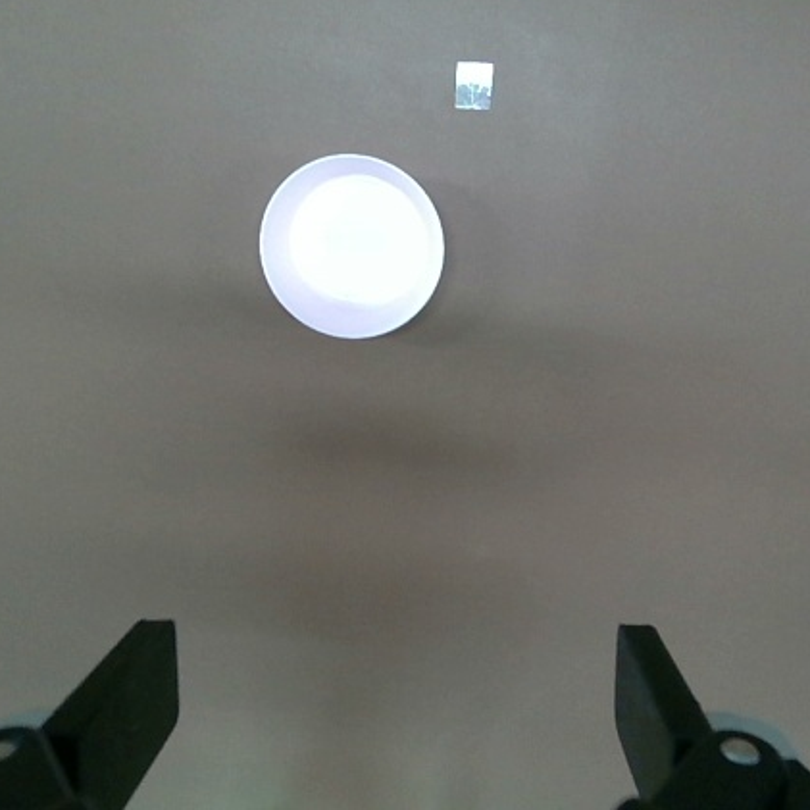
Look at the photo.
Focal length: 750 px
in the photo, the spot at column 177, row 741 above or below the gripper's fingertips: Below.
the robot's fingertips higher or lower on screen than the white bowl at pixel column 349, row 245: Lower.
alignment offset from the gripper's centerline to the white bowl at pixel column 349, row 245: Left: 5.9 cm, then up: 10.8 cm.
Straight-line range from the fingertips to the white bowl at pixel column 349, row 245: 39.2 cm.
